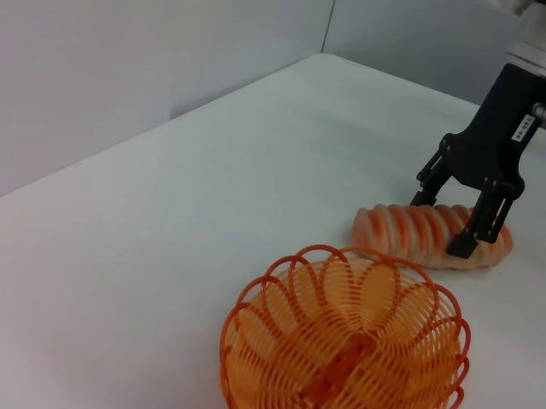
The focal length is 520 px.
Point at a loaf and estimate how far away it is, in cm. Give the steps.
Pixel: (401, 231)
Endpoints: (431, 207), (431, 268)
Size in the image = 268 − 207 = 61 px
Actual size ≈ 5.3 cm
Depth = focal length × actual size ÷ size in the image = 520 × 5.3 ÷ 61 = 45.2 cm
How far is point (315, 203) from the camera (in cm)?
51.7
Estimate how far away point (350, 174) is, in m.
0.572
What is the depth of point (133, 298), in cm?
38.8
